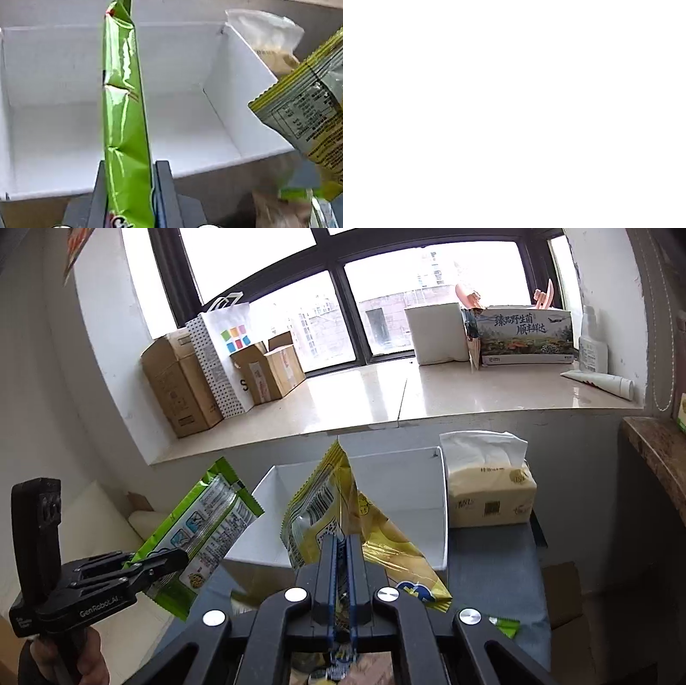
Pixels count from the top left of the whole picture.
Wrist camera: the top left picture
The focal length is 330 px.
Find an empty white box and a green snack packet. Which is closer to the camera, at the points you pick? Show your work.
Empty white box: at (55, 132), depth ≈ 38.3 cm
Green snack packet: at (125, 100), depth ≈ 11.6 cm
Comparison: 11.6 < 38.3
Closer to the camera: green snack packet
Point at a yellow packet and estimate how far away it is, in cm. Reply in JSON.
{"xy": [328, 100], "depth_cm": 17.4}
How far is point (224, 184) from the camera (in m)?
0.265
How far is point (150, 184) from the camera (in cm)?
9.9
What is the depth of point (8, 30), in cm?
33.7
